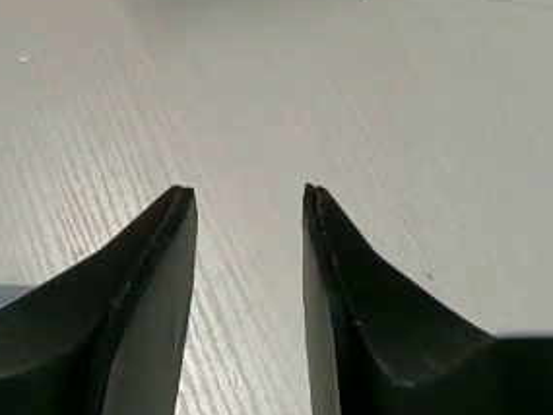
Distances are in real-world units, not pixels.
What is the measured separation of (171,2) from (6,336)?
0.998 feet

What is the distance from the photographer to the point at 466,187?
379mm

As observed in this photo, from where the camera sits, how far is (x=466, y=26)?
1.340ft

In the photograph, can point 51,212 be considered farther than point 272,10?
No

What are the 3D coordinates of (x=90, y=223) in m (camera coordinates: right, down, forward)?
(-0.078, 0.006, 0.320)

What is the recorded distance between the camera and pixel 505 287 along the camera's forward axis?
0.37m

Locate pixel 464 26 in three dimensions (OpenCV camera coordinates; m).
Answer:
(0.103, -0.100, 0.408)

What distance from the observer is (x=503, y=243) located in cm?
37.5

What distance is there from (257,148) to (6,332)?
0.904ft

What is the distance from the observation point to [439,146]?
381 mm

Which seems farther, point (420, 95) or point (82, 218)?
point (420, 95)

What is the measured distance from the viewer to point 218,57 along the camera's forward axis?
359mm

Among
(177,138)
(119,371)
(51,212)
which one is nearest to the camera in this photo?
(119,371)

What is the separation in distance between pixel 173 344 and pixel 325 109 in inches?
10.08

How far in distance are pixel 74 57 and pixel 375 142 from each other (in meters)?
0.15

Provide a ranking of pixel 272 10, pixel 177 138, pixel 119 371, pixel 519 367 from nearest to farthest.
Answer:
pixel 519 367, pixel 119 371, pixel 177 138, pixel 272 10

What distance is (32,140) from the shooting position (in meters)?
0.32

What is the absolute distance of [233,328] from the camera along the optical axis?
0.33 m

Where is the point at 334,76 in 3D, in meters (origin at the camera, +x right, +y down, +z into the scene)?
(0.029, -0.066, 0.375)

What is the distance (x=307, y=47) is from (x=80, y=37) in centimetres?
11.1

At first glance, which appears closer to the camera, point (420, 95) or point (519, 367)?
point (519, 367)

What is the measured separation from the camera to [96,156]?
0.33 metres
